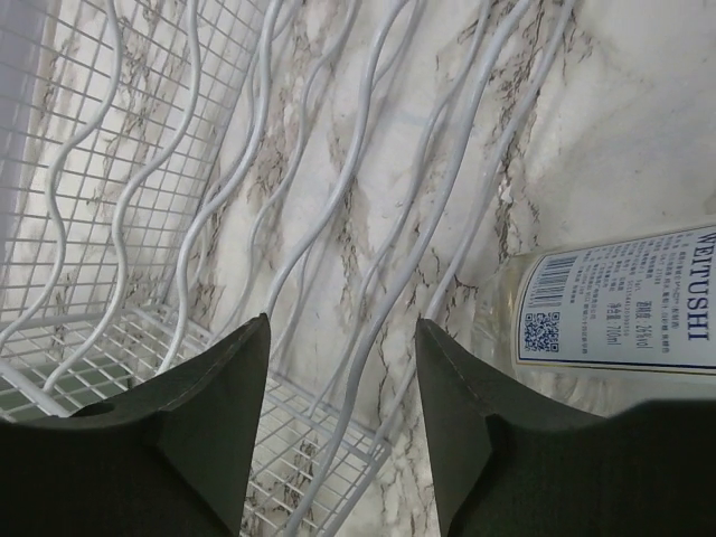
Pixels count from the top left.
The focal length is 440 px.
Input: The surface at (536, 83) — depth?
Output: Looking through the camera, the surface at (536, 83) is about 233 mm away.
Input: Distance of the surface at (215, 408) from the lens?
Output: The distance between the lens and the surface at (215, 408) is 94 mm.
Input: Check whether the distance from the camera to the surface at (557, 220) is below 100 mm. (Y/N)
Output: N
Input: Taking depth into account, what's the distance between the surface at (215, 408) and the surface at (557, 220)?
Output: The actual distance between the surface at (215, 408) and the surface at (557, 220) is close to 200 mm.
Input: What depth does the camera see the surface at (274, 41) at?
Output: The surface at (274, 41) has a depth from the camera of 288 mm.
